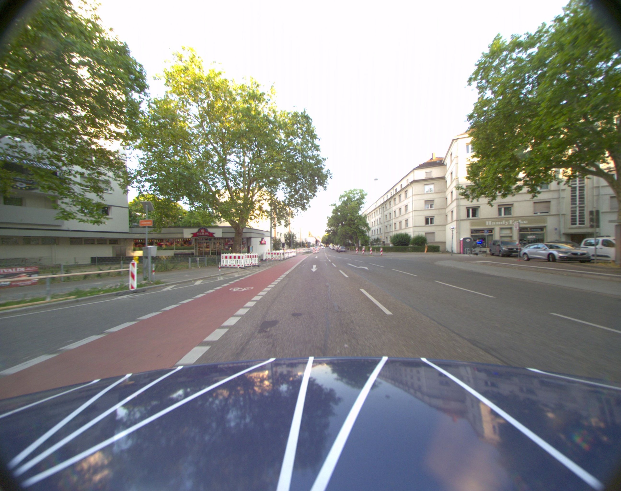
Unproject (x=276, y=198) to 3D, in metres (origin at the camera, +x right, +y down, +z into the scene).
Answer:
(-4.42, -6.18, 27.08)

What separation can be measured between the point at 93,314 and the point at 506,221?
1559 inches

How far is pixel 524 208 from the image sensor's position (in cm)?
2814

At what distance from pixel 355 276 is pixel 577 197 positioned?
1341 inches

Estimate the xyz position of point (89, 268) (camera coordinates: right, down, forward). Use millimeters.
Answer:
(-18291, 1688, 17917)

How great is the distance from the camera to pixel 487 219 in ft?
97.3

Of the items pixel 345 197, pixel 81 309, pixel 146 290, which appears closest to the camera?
pixel 81 309

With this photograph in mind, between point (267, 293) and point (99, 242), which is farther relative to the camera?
point (99, 242)

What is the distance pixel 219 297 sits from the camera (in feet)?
24.9

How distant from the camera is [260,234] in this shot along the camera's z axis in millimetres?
29422

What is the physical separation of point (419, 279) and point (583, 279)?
751 centimetres

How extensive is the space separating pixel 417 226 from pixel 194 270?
38.4 metres

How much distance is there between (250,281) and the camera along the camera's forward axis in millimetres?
11091

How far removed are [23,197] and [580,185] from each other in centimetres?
5838

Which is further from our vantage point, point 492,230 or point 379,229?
point 379,229

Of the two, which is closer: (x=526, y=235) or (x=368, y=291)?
(x=368, y=291)

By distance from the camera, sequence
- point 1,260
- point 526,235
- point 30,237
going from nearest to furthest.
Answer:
point 1,260
point 30,237
point 526,235

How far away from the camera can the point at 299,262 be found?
24593 mm

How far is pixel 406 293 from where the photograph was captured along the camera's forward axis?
7.37 meters

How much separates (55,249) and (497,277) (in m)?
34.6

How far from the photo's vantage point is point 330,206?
59177 mm

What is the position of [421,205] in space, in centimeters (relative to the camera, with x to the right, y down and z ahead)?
(2062, -793, 4098)

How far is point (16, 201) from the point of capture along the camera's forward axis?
63.5ft
